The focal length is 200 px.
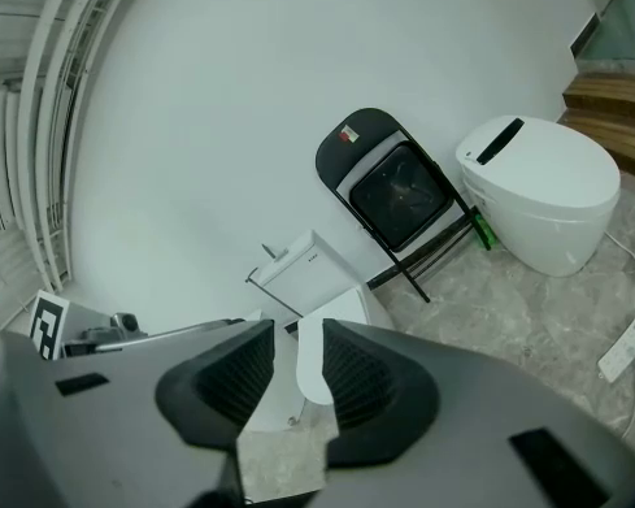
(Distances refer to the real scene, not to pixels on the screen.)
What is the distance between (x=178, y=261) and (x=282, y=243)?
0.872m

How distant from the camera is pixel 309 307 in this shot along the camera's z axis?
1003 millimetres

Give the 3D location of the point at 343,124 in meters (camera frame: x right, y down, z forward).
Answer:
(0.132, -0.588, 0.783)

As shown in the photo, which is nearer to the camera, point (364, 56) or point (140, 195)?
point (364, 56)

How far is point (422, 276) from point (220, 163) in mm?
1366

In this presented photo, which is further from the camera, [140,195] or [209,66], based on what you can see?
[140,195]

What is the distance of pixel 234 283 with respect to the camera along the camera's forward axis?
1.378 m

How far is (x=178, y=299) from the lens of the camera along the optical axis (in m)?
1.553

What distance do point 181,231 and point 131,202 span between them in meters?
0.505

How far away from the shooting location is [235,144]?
87.5 cm

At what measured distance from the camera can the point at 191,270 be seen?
4.401 ft

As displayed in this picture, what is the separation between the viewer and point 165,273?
1.389m

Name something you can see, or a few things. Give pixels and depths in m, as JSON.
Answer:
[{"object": "tank toilet", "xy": [313, 289], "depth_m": 0.935}, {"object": "chair", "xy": [391, 190], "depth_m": 0.888}]

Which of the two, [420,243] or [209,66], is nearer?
[209,66]

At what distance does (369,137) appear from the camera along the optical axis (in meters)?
0.798

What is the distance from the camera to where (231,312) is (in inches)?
61.44

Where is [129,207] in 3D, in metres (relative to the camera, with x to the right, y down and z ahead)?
(-1.440, -0.317, 1.087)

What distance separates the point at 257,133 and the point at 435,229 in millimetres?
1160
